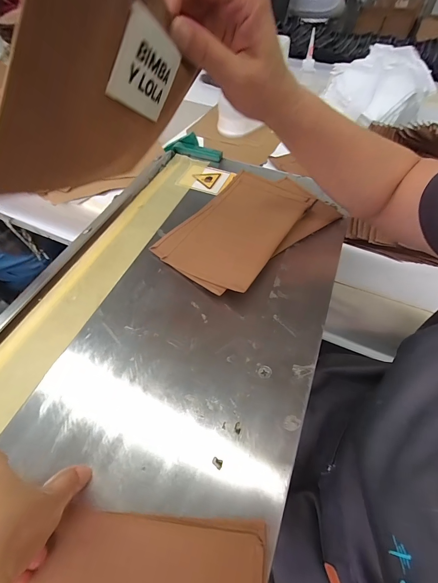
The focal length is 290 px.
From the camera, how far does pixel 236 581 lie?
0.186 m

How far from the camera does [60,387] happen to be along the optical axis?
0.259 metres

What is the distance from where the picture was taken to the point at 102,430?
24.0 centimetres

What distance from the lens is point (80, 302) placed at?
1.016 feet

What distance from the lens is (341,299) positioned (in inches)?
19.45

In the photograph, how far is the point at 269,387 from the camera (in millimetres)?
261

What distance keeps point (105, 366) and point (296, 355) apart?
17.8cm

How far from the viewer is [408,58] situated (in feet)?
2.255

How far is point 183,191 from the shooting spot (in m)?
0.422

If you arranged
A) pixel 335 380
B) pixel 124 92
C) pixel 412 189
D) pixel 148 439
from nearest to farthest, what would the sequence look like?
1. pixel 124 92
2. pixel 148 439
3. pixel 412 189
4. pixel 335 380

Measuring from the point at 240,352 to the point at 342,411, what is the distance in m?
0.256

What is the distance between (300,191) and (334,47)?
1039 mm

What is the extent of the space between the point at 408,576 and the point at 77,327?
0.314 m

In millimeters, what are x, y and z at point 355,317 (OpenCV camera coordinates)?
(235, 45, 507)

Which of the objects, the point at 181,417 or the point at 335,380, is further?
the point at 335,380

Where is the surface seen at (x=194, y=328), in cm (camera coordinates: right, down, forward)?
(-2.4, 3.7, 29.3)

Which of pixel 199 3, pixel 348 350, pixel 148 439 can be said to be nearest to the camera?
pixel 199 3

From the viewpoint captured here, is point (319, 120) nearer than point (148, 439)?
No

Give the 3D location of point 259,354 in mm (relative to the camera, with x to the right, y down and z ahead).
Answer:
(38, 59, 278)

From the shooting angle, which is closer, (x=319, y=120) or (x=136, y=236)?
(x=319, y=120)

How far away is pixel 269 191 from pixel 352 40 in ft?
3.757

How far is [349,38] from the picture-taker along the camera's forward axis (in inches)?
42.80

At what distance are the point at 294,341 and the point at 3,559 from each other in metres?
0.239
